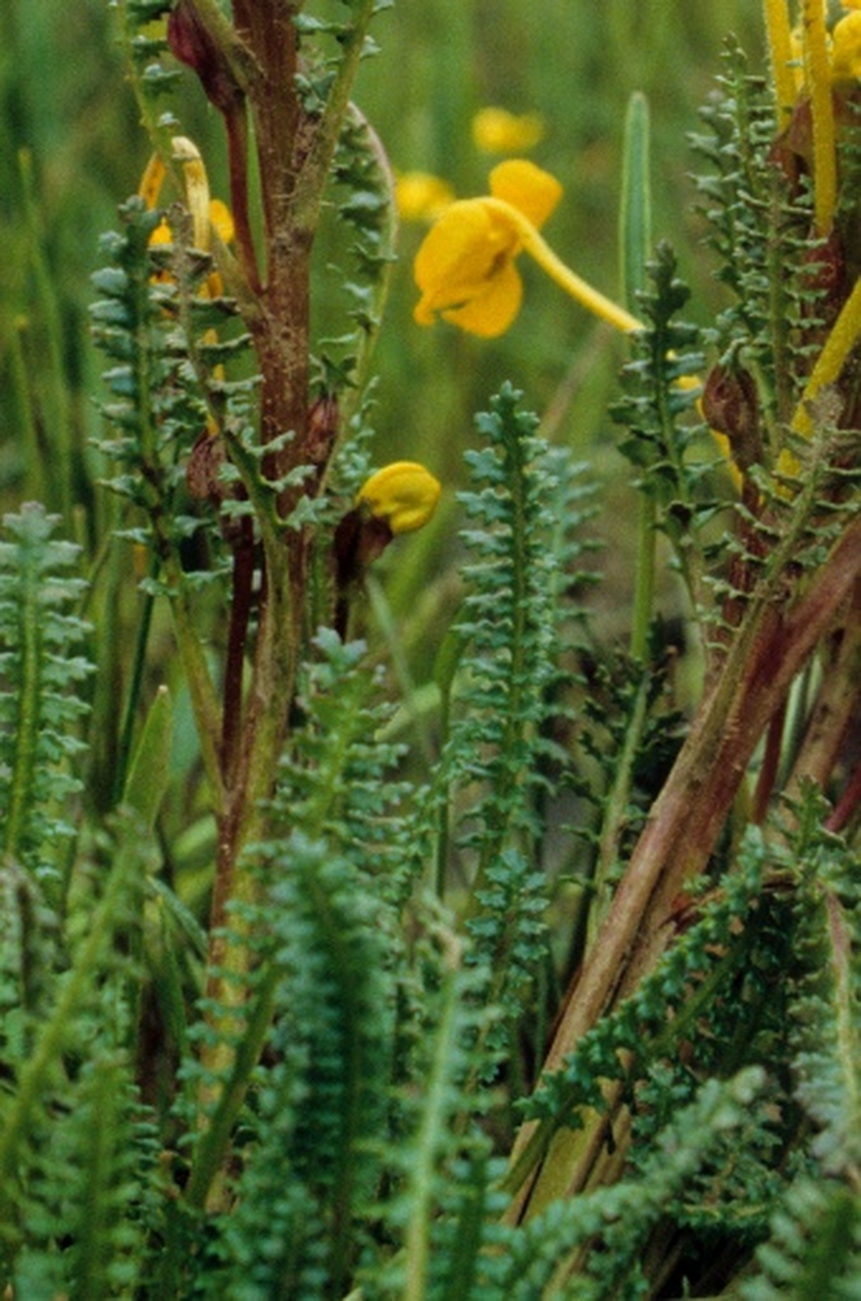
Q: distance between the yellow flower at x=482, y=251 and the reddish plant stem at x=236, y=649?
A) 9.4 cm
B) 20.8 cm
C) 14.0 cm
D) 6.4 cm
D) 6.4 cm
